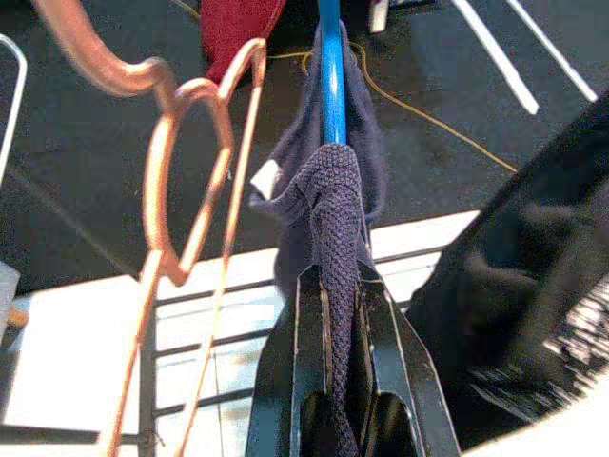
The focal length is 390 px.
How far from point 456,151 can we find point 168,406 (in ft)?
3.322

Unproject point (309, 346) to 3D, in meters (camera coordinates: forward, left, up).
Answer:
(0.071, 0.000, -0.022)

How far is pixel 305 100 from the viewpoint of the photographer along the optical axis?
14.9 cm

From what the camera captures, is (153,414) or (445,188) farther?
(445,188)

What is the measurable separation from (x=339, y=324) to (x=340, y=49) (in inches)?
4.05

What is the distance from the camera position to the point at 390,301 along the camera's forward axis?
0.080m

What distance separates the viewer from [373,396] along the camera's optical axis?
67 millimetres

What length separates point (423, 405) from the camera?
64 mm

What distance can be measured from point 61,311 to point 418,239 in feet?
2.784

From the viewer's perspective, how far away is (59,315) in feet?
2.779

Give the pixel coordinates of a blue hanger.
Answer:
(331, 85)

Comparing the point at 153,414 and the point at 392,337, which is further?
the point at 153,414

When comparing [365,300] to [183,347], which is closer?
[365,300]

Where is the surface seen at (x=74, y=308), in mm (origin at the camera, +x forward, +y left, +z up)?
(855, 517, -180)

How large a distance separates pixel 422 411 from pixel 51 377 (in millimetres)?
946

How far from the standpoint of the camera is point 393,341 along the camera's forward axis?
72mm

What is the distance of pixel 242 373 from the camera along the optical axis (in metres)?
0.790

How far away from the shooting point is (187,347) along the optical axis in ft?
2.597

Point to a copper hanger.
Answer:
(190,171)
